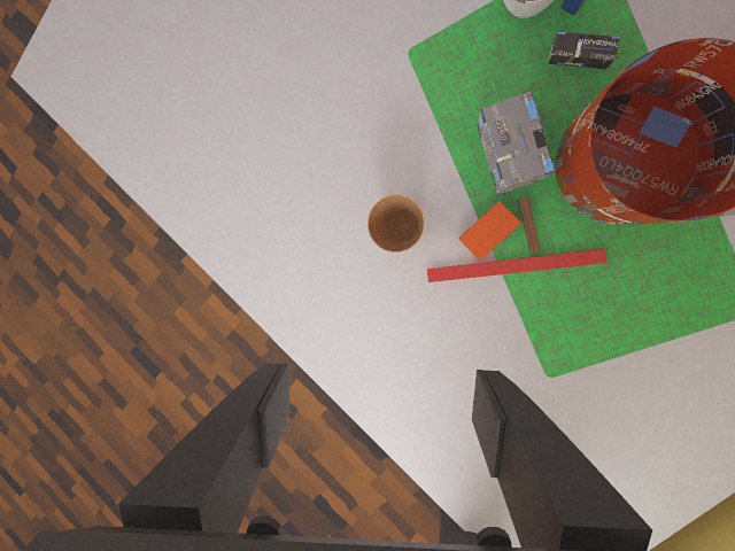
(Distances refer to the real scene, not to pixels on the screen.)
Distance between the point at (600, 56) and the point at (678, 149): 14 centimeters
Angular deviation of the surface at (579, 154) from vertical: 0°
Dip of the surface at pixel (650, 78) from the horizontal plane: 89°
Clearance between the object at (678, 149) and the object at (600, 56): 3 centimeters
